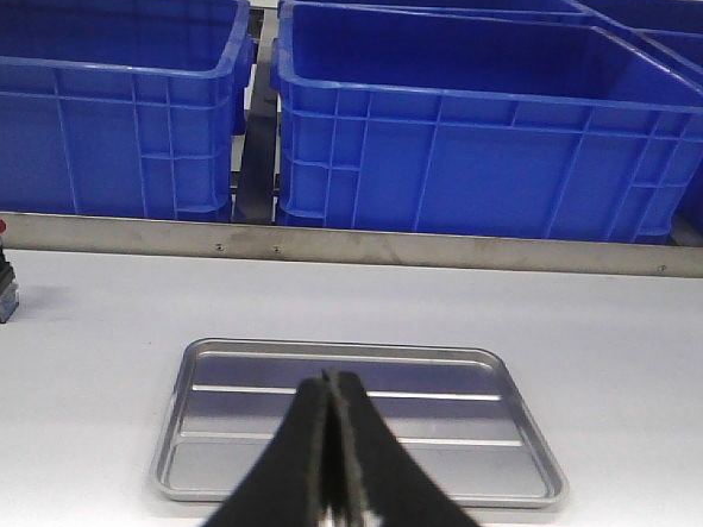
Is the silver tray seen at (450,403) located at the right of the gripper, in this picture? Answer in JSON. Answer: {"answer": true}
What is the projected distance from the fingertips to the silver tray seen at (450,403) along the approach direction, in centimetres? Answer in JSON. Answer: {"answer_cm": 25.1}
